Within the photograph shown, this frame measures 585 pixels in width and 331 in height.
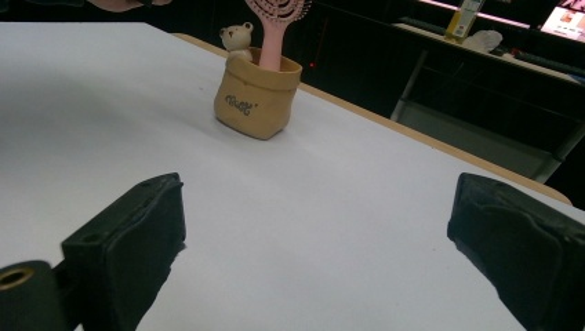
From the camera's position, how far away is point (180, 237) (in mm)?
86

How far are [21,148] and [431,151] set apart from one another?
44.0cm

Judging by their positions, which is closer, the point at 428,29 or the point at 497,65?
the point at 497,65

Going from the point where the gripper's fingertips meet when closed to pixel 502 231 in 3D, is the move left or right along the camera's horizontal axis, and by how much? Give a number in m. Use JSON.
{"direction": "right", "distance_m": 0.039}

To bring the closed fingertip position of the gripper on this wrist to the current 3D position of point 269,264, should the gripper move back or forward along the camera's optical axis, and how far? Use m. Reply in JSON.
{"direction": "forward", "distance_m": 0.081}

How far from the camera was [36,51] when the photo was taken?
0.376m

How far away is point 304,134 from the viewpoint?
14.25 inches

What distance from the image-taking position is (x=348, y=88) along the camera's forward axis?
1800 millimetres

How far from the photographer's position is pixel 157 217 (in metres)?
0.073

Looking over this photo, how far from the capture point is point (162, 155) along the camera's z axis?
0.859 feet

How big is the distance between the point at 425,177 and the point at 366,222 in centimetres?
13.4

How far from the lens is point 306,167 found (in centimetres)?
30.0

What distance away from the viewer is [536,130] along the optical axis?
57.23 inches

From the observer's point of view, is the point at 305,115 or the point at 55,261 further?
the point at 305,115

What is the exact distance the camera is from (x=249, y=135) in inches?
12.69

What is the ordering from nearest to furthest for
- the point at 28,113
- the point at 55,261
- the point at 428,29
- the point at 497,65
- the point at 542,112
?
the point at 55,261, the point at 28,113, the point at 497,65, the point at 428,29, the point at 542,112

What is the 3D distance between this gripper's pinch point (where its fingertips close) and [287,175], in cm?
16.9

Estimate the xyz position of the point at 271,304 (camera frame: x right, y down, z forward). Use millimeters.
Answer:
(-12, 79, 171)

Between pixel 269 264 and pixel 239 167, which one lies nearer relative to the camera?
pixel 269 264

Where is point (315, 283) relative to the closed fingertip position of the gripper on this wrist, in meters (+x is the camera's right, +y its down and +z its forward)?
(0.006, 0.068, 0.077)

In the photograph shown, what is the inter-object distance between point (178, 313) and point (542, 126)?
5.978 feet

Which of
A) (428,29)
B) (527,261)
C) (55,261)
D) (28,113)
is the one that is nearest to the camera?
(527,261)

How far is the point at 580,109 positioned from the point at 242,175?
5.681ft

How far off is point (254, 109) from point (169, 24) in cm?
129.5

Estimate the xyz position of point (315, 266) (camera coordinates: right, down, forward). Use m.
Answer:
(0.016, 0.068, 0.201)

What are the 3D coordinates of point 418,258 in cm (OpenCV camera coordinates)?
(9.7, 7.2, 22.9)

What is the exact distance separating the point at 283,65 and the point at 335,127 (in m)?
0.112
